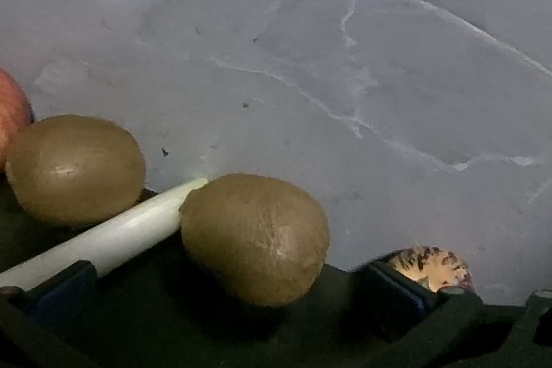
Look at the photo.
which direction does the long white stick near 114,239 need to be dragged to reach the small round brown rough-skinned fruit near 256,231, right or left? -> right
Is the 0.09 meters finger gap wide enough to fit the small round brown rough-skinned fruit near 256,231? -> yes
